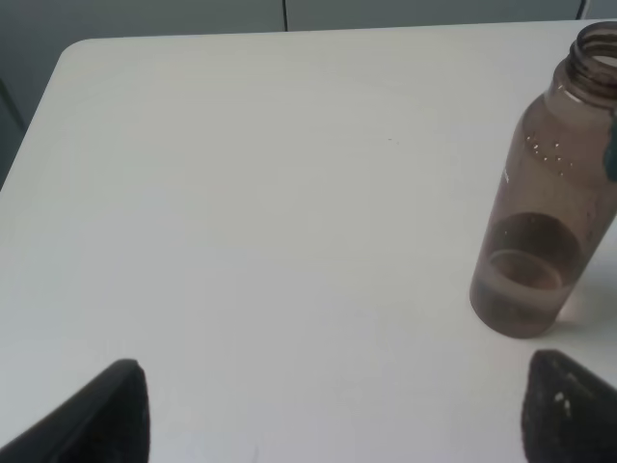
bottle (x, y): 540,222
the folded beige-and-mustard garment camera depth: not in this picture
